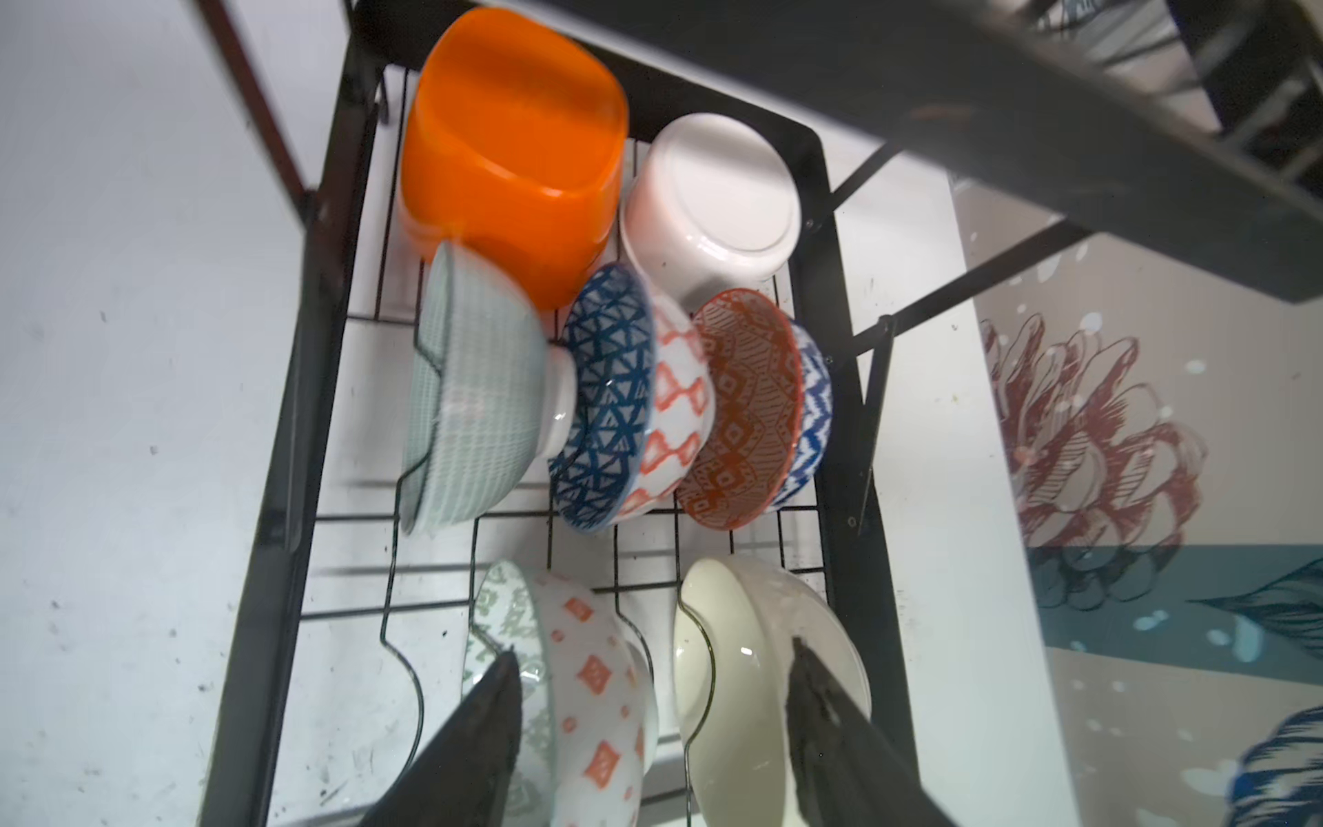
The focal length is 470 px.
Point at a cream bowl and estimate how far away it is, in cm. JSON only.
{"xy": [745, 681], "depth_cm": 22.9}
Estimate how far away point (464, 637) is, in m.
0.230
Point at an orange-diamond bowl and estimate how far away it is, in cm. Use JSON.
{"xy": [586, 681], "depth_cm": 14.5}
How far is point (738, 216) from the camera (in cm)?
26.6
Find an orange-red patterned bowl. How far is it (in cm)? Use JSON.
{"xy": [745, 409], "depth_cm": 24.9}
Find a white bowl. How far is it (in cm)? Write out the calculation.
Pixel: (715, 200)
Edge pixels: (651, 144), (767, 278)
Size in pixels = √((767 − 651)² + (278 − 144)²) = 177 px
Physical size ≈ 9.5 cm
Distance = focal length × physical size ÷ size in pixels = 470 × 9.5 ÷ 177 = 25.2 cm
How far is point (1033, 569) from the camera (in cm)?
46.4
